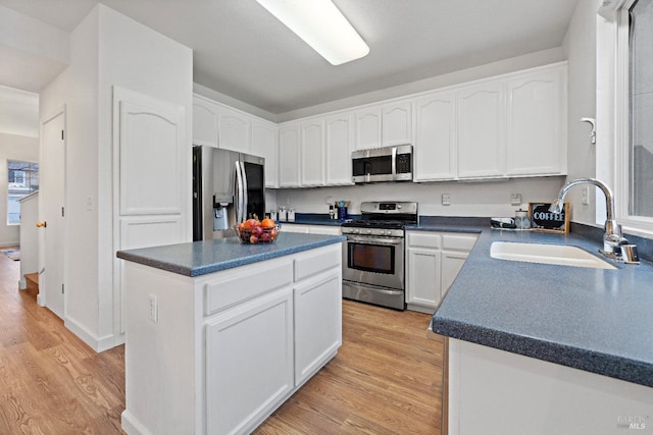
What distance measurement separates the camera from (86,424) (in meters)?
1.51

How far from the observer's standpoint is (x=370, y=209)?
12.5ft

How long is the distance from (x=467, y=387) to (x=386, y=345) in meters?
1.90

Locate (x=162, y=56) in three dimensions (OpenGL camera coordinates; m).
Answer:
(-1.47, 1.45, -2.65)

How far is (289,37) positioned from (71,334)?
3.23 meters

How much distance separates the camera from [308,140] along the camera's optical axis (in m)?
4.13

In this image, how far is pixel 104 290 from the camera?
91.4 inches

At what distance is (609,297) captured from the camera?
72 centimetres

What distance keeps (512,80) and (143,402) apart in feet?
12.2

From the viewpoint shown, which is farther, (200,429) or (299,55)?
(299,55)

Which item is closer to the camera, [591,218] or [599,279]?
[599,279]

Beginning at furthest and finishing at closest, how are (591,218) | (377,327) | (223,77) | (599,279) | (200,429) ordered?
(223,77), (377,327), (591,218), (200,429), (599,279)

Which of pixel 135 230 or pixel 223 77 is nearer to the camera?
pixel 135 230

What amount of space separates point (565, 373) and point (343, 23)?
8.65 feet

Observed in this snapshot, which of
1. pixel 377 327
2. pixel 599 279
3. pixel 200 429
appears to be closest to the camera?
pixel 599 279

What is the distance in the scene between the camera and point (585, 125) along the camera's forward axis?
2.03 meters

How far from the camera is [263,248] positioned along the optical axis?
1.62 meters

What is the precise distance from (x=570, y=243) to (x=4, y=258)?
8511 mm

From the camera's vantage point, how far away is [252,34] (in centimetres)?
261

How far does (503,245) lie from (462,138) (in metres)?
1.55

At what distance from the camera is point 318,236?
2078 millimetres

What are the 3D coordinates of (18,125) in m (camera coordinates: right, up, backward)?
(-6.22, 1.86, -5.96)

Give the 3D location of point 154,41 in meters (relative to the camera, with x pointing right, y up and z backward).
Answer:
(-1.51, 1.55, -2.59)
